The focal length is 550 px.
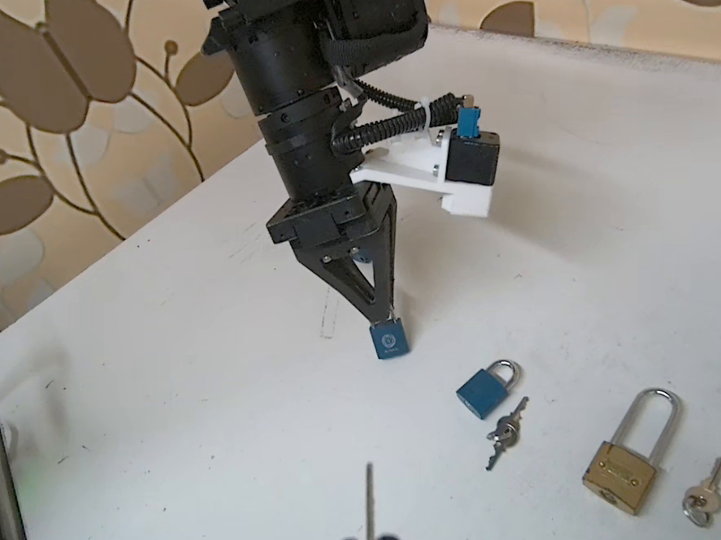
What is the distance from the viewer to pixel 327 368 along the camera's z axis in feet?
1.415

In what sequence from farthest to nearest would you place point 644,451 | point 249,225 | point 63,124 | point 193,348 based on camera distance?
point 63,124
point 249,225
point 193,348
point 644,451

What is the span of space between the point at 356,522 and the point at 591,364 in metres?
0.178

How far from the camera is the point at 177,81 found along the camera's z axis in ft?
2.356

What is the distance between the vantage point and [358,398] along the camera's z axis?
402 mm

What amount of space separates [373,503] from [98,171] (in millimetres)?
554

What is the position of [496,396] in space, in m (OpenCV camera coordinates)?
(0.090, 0.077, 0.357)

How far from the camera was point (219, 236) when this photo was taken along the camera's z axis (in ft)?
1.996

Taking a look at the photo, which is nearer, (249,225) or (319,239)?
(319,239)

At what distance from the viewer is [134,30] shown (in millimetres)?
664

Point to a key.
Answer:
(368,501)

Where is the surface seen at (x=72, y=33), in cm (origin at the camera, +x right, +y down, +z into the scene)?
(-32.9, -25.5, 62.8)

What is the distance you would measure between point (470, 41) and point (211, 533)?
62.9 cm

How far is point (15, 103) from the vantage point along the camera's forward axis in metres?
0.618

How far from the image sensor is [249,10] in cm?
28.7

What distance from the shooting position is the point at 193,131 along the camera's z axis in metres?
0.755

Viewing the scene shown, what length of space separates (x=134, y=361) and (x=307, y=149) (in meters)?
0.292

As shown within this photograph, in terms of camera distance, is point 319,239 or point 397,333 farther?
point 397,333
